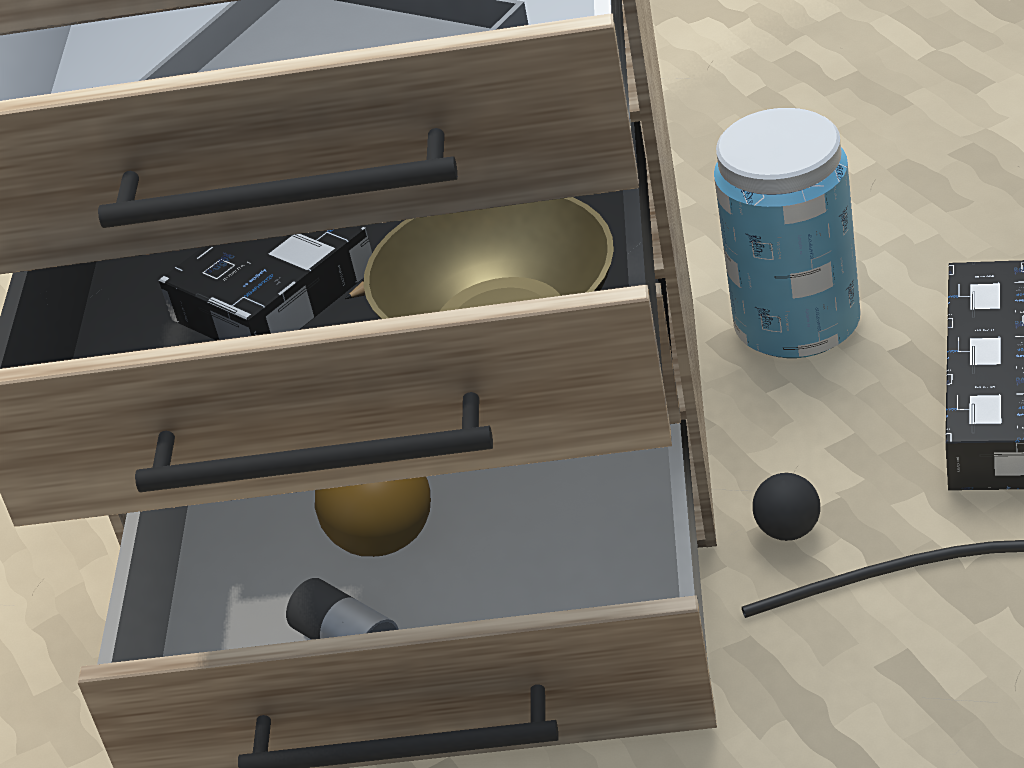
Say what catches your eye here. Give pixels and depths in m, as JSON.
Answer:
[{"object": "bowl", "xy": [489, 258], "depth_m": 1.209}, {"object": "box", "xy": [265, 282], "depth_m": 1.196}]

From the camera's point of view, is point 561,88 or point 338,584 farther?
point 338,584

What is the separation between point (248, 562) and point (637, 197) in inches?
15.46

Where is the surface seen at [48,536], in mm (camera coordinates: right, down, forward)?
(-297, 98, 1438)

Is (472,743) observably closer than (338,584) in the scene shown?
Yes

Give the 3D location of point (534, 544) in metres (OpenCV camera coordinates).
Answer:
(0.013, 0.096, 1.345)

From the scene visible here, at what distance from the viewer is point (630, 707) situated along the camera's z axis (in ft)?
3.95

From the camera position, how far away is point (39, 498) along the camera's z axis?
1.11 meters

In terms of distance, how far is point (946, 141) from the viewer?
1607mm

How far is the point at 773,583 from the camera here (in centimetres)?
130.0

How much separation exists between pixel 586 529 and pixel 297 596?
17.9 cm

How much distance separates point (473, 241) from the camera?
1.21 meters

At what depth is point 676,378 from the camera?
128.8 cm

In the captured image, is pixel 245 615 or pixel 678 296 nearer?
pixel 678 296

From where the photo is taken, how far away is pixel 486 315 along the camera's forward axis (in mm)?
1042

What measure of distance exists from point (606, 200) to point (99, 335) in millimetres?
290

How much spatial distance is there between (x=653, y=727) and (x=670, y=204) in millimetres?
291

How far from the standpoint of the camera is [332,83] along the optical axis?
1046 mm
